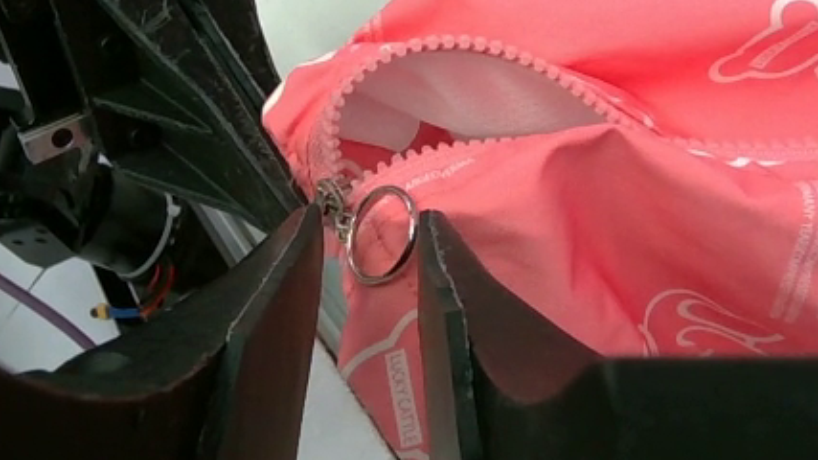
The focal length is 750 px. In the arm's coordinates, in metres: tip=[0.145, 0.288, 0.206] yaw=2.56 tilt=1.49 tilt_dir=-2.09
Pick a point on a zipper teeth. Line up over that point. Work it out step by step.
Zipper teeth: pixel (334, 161)
Where the gripper would land: (404, 249)
Offset right in the picture: about -0.010 m
Offset up in the picture: about 0.019 m
Picture right, in the arm's axes = (cos(yaw), sin(yaw)) = (cos(2.56), sin(2.56)) = (-0.836, 0.549)
Picture up, in the arm's axes = (-sin(yaw), cos(yaw)) = (-0.549, -0.836)
Move = offset right * picture right + offset up * picture up = -0.010 * (-0.836, 0.549) + 0.019 * (-0.549, -0.836) = (-0.002, -0.021) m
Target = tip + move = (0.145, 0.288) + (-0.002, -0.021) = (0.143, 0.267) m
Distance to move = sqrt((-0.002)^2 + (-0.021)^2) = 0.021 m
Already lined up (within 0.02 m)? 0.021 >= 0.02, so no
